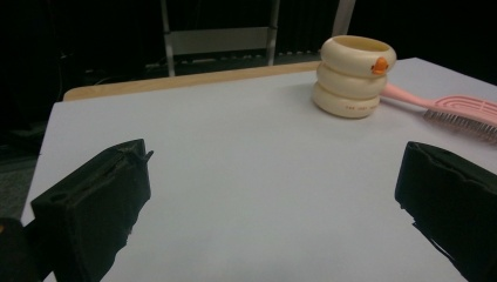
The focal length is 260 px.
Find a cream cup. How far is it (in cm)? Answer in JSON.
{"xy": [358, 55], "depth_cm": 33.1}
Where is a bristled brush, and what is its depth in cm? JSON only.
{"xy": [461, 112], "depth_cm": 35.8}
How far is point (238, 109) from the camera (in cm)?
38.5
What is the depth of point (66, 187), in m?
0.06
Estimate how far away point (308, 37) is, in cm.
249.0
